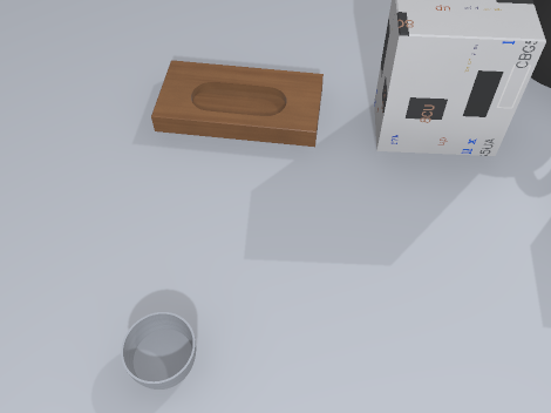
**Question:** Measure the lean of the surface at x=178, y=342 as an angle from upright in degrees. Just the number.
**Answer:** 89

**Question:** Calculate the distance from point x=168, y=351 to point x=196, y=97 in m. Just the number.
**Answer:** 0.167

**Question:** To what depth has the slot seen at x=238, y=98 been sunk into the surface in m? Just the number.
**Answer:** 0.007

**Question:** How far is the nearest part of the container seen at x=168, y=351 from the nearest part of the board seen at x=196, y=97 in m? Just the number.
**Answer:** 0.126

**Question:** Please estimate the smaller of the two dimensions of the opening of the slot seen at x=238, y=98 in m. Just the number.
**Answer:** 0.026

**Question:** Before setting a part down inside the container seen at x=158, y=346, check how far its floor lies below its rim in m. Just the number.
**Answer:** 0.014

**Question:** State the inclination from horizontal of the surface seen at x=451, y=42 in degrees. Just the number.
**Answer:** 88

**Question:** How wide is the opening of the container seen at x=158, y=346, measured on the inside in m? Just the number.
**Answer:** 0.033

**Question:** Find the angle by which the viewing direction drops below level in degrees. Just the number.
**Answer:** 56

